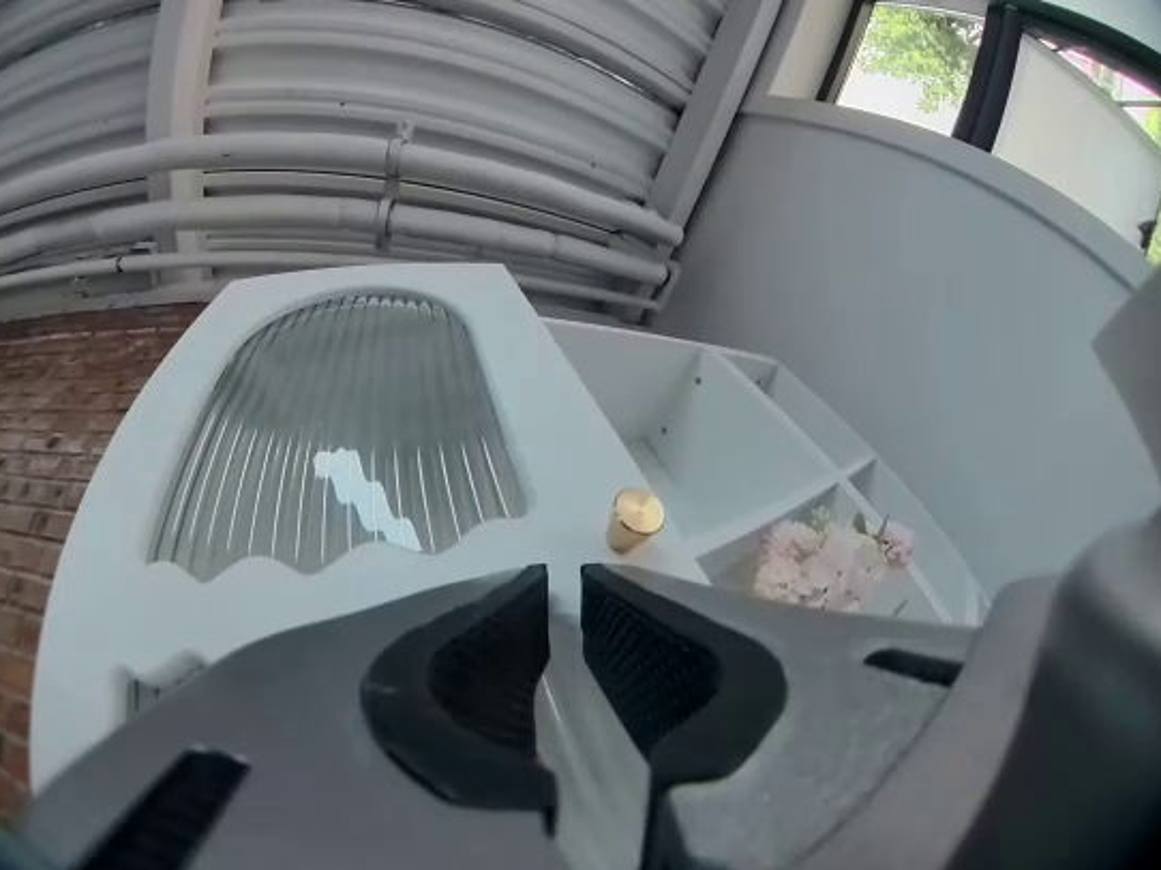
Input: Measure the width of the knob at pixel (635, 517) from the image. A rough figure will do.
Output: 0.02 metres
